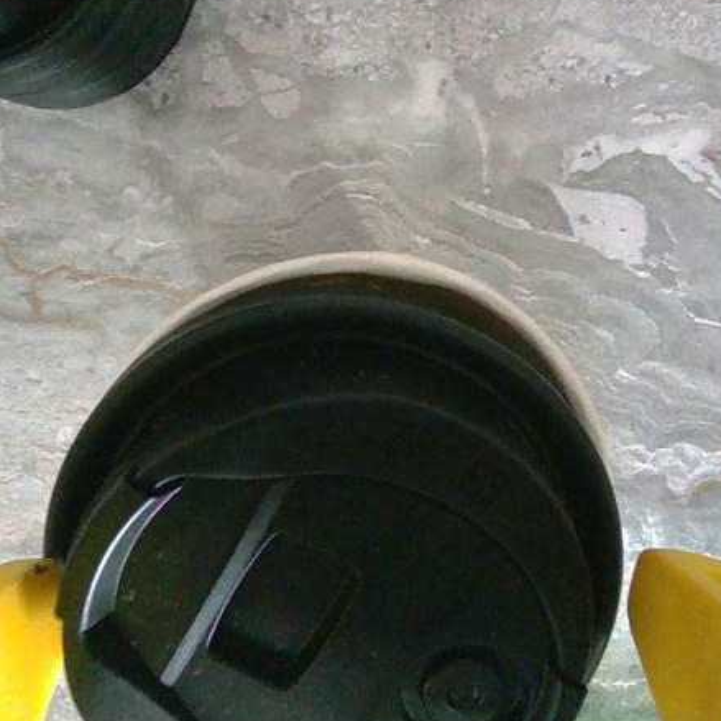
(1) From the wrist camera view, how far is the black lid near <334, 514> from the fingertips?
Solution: 1.9 centimeters.
